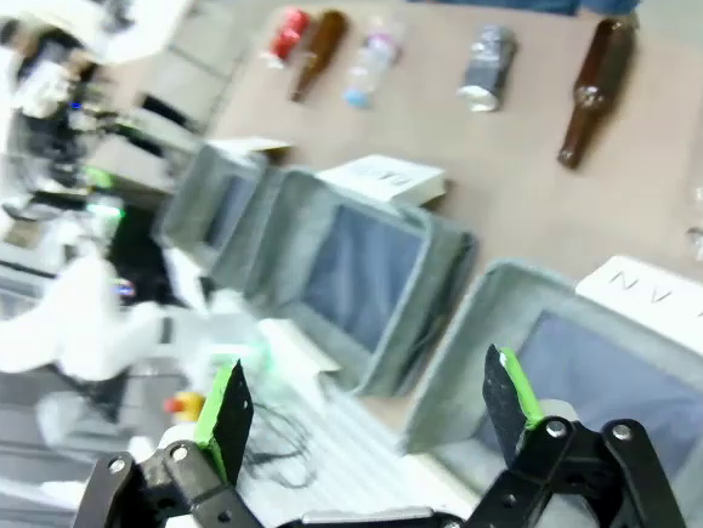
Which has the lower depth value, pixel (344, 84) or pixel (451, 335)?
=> pixel (451, 335)
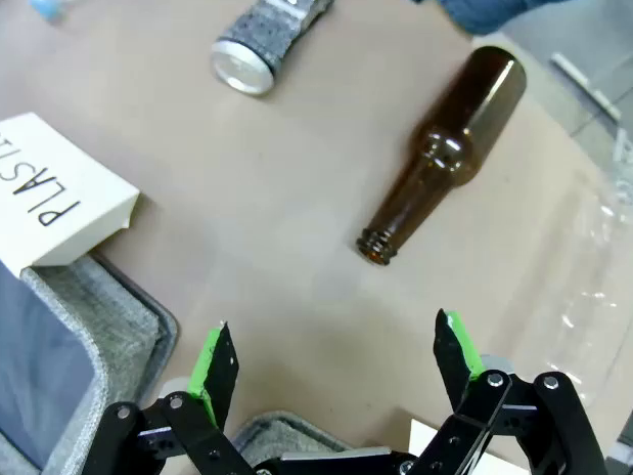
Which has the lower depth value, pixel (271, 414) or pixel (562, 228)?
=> pixel (271, 414)
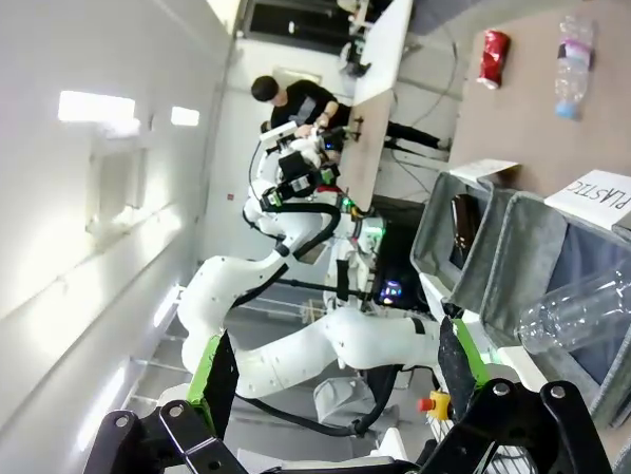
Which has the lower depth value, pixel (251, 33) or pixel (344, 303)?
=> pixel (344, 303)
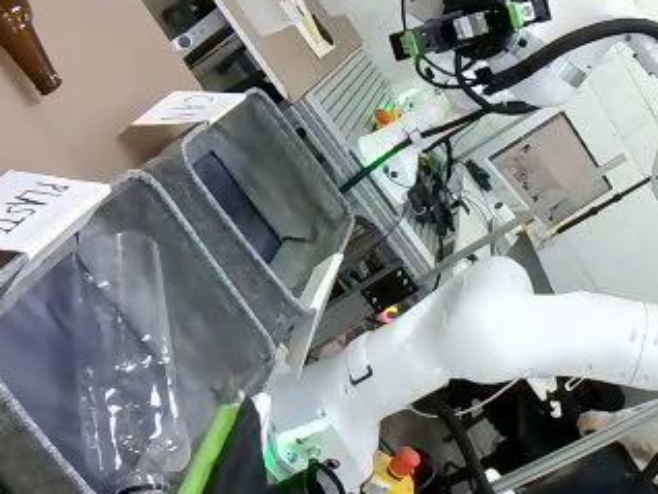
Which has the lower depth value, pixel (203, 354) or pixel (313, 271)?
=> pixel (203, 354)
